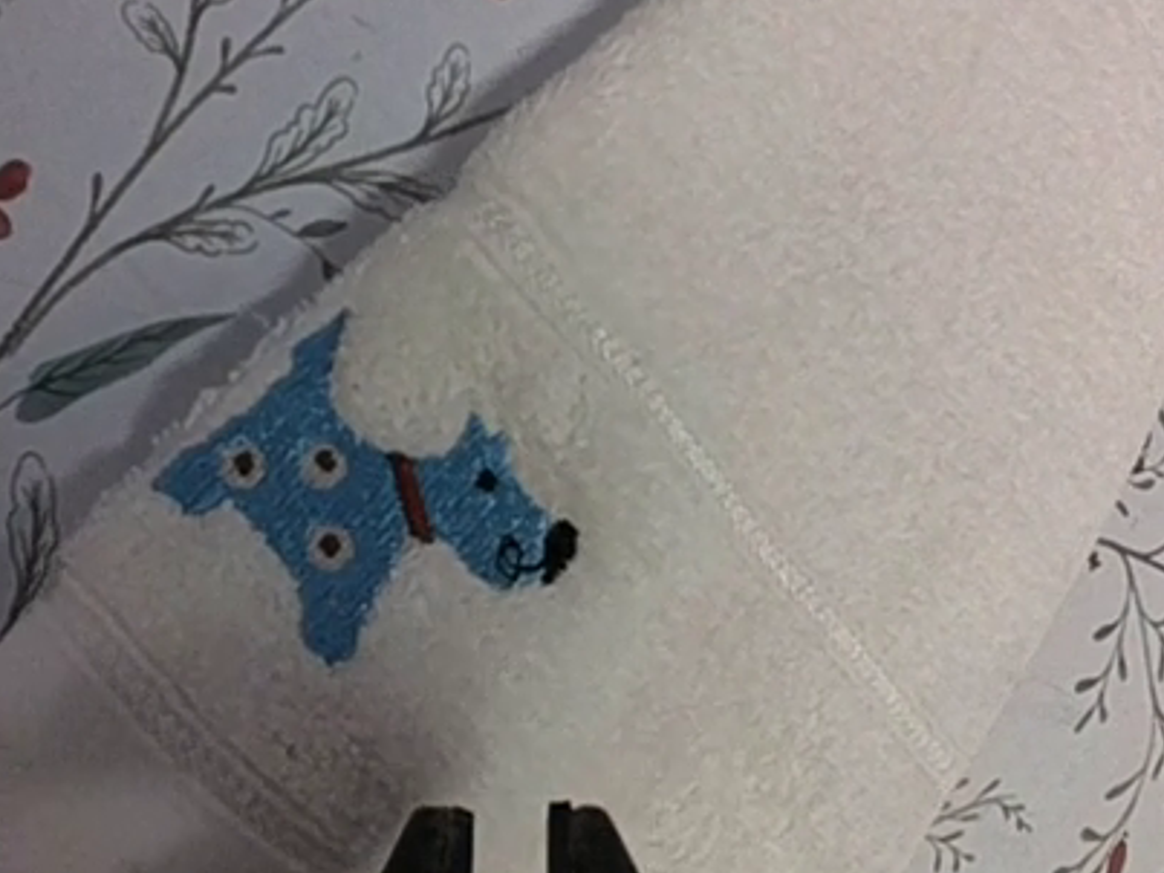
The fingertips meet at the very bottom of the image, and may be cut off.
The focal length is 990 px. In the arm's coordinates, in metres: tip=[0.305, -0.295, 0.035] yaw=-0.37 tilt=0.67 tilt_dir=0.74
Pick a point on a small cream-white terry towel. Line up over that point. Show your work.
Small cream-white terry towel: pixel (680, 478)
Spot straight below the gripper: (445, 780)
Error right in the image: about 0.033 m
Error up in the image: about 0.040 m
Image right, in the arm's axes = (cos(yaw), sin(yaw)) = (cos(-0.37), sin(-0.37)) = (0.932, -0.362)
Image up, in the arm's axes = (-sin(yaw), cos(yaw)) = (0.362, 0.932)
Move = error right * image right + error up * image up = 0.033 * (0.932, -0.362) + 0.040 * (0.362, 0.932) = (0.045, 0.025) m
New position = tip + move = (0.305, -0.295) + (0.045, 0.025) = (0.350, -0.270) m
Distance to move = sqrt(0.045^2 + 0.025^2) = 0.051 m
Already lined up (within 0.02 m)? 0.051 >= 0.02, so no
